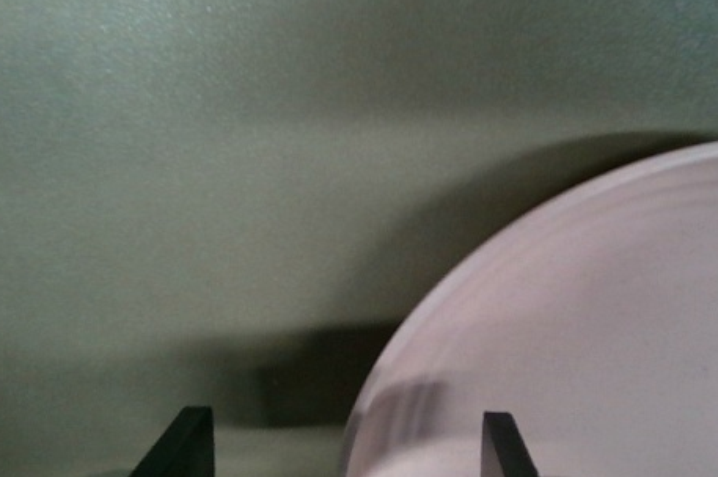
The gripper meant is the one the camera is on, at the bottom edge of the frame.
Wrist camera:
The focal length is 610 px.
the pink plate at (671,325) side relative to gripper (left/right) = right
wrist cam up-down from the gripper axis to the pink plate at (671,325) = 4 cm up
